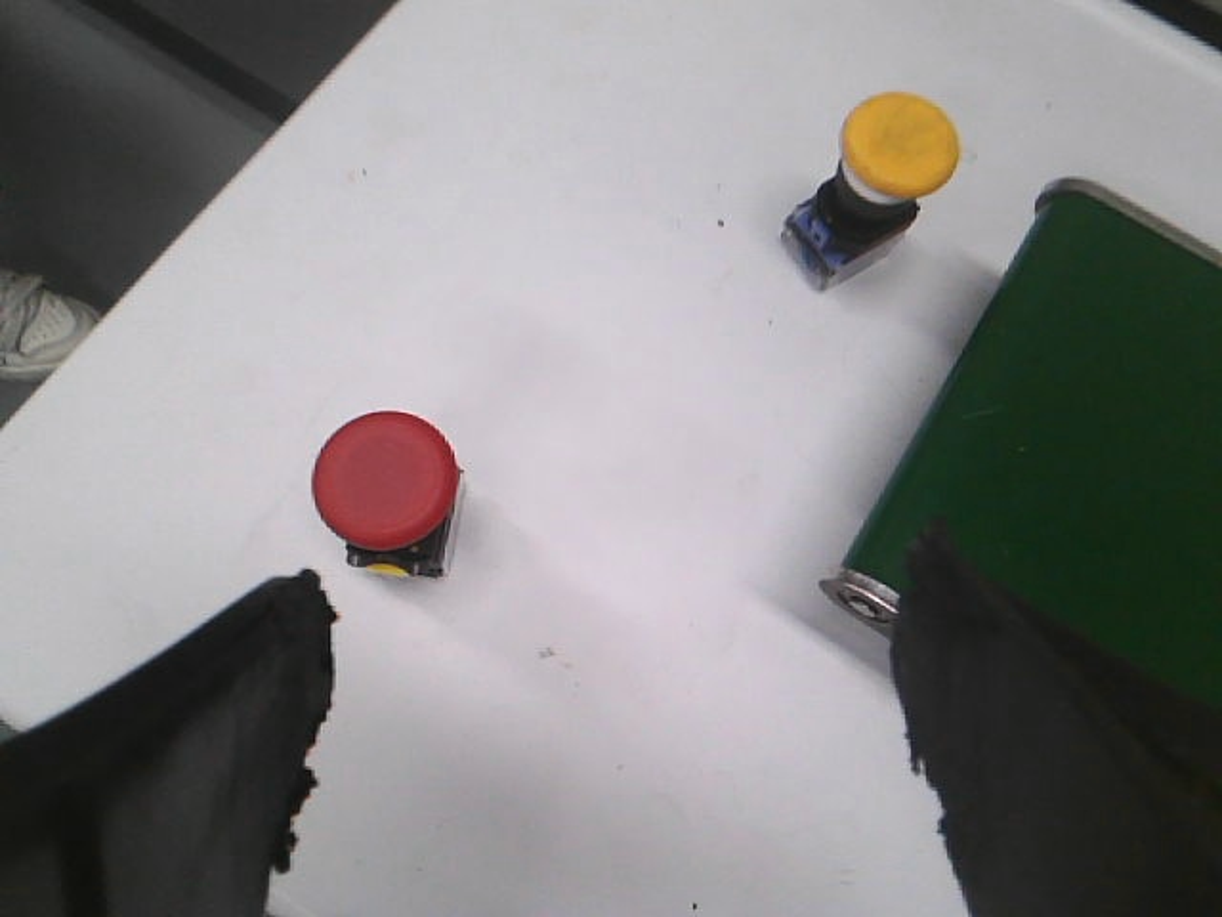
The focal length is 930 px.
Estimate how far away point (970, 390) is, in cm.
28.6
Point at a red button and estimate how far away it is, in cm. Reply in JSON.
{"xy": [388, 469], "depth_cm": 25.3}
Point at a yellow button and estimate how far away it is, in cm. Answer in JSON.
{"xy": [898, 138], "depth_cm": 30.0}
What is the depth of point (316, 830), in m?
0.292
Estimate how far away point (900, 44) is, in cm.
40.4
